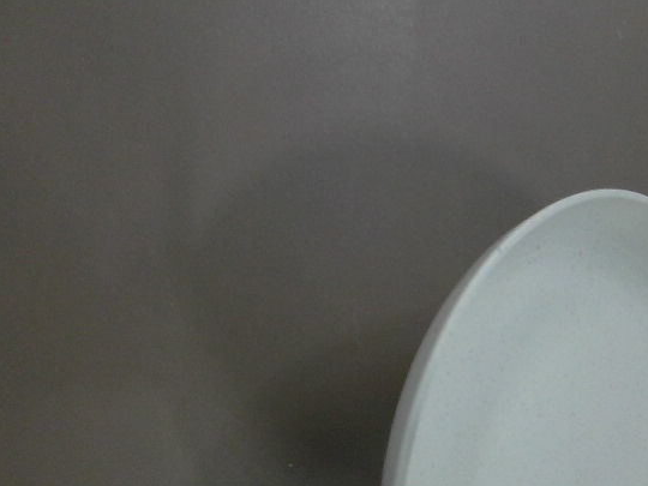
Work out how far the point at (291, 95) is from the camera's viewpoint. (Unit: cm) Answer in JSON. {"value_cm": 25.2}
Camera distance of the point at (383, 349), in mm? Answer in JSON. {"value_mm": 252}
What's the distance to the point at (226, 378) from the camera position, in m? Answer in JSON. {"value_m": 0.232}
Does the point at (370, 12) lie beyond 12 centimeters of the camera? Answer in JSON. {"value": true}
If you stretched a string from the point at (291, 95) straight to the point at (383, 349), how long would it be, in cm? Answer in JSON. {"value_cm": 12.2}
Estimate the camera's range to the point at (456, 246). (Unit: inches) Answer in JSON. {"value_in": 10.6}
